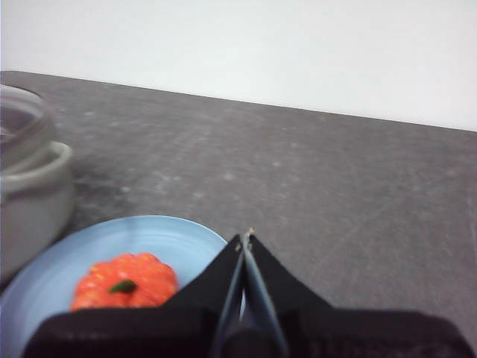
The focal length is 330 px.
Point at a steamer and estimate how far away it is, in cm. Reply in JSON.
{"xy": [30, 202], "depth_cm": 28.5}
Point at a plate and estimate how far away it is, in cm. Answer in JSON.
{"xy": [112, 242], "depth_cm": 35.8}
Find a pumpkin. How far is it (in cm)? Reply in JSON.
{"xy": [125, 282], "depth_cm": 24.4}
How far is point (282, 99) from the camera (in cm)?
77.0
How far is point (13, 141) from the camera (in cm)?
27.4
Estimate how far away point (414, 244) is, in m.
0.389
